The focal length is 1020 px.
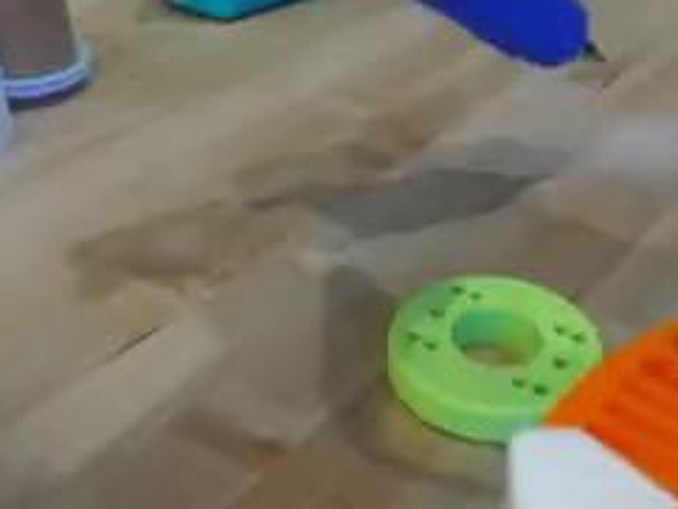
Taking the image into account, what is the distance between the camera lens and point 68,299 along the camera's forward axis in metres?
0.460

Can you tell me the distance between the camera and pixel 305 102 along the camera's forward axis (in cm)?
62.2

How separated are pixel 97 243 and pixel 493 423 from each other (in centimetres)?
21.6

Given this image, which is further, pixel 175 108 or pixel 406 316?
pixel 175 108

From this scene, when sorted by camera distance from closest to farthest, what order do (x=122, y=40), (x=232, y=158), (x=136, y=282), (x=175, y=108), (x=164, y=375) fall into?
(x=164, y=375)
(x=136, y=282)
(x=232, y=158)
(x=175, y=108)
(x=122, y=40)

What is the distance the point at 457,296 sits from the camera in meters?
0.437

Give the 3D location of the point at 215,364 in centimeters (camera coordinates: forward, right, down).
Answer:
(42.7, -5.0, 4.5)

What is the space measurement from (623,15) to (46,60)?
41.4 cm

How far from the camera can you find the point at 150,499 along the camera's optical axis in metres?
0.368

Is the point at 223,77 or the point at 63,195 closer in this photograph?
the point at 63,195

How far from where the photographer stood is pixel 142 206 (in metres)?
0.523

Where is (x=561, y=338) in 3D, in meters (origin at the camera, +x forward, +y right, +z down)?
(0.415, 0.092, 0.035)

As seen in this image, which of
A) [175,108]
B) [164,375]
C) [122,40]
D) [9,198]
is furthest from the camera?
[122,40]

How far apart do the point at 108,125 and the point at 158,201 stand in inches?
3.30

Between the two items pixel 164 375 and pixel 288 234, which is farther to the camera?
pixel 288 234

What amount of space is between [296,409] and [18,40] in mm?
297

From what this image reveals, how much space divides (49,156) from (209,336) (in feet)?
0.574

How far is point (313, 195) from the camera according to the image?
0.536 metres

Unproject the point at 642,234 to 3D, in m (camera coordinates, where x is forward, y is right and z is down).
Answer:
(0.516, 0.157, -0.010)

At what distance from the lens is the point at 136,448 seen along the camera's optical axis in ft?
1.272

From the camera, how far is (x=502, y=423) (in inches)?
15.10

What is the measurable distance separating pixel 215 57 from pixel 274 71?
0.132ft

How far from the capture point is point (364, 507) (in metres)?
0.365
